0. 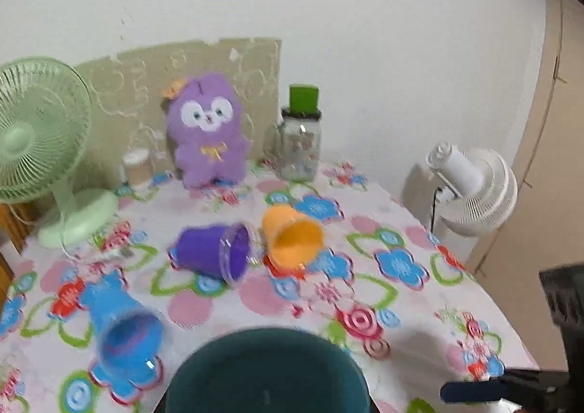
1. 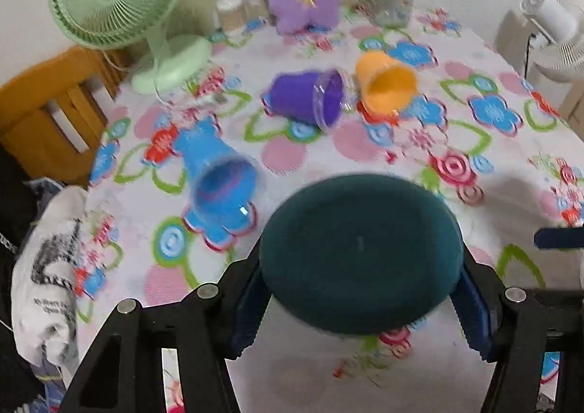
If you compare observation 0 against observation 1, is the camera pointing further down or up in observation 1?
down

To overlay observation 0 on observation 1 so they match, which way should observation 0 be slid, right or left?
right

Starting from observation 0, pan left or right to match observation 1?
left

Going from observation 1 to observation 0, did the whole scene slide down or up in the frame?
down

